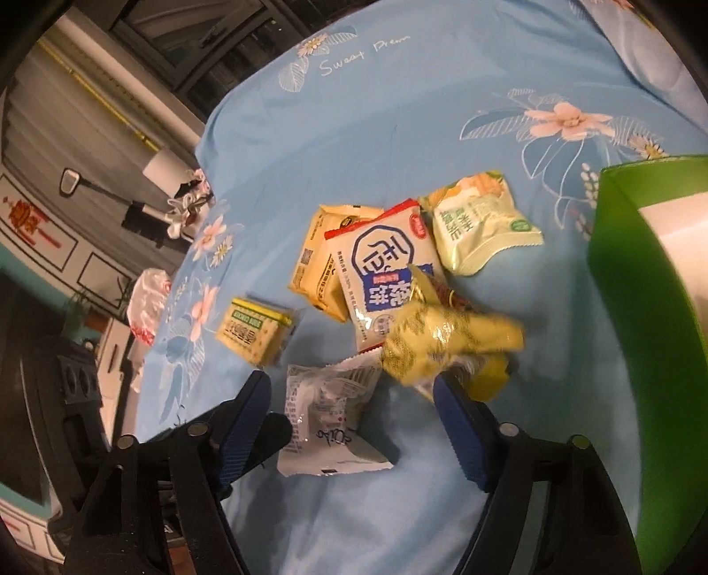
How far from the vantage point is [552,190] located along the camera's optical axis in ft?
0.493

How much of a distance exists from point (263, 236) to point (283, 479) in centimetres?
29.7

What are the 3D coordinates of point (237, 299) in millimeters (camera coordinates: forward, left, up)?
(291, 129, 4)

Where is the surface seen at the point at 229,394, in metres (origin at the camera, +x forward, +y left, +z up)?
(0.242, 0.121, -0.091)

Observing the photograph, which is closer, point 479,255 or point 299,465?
point 299,465

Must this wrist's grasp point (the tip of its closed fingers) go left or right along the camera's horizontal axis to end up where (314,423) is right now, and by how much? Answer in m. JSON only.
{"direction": "left", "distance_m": 0.021}

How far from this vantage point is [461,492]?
0.110m

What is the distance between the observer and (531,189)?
6.69 inches

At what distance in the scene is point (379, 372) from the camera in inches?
6.28

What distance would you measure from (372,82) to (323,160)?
0.583 ft

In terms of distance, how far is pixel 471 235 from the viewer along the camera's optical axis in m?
0.160

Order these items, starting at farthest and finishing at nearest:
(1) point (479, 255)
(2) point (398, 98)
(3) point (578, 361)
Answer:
(2) point (398, 98)
(1) point (479, 255)
(3) point (578, 361)

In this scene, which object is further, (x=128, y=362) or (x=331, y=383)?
(x=128, y=362)

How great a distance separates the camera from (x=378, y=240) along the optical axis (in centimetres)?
18.0

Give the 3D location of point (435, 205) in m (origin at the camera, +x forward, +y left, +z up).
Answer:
(0.194, -0.064, 0.075)

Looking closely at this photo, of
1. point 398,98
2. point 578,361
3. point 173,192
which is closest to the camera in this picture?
point 578,361

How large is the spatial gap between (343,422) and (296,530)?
0.331ft

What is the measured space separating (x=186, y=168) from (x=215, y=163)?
593mm

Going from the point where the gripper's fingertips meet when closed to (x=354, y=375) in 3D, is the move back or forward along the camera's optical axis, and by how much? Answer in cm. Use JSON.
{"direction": "forward", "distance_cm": 2.6}

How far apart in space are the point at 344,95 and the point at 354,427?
499 mm

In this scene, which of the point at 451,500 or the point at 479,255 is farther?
the point at 479,255

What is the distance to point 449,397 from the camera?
94mm

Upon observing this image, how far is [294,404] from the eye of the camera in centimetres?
14.7

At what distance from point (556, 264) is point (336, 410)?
0.522ft

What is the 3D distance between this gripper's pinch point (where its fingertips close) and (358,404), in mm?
34

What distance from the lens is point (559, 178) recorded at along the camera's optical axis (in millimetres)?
150

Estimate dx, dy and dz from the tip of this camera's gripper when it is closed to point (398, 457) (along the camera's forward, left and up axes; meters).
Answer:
(0.010, -0.026, -0.053)
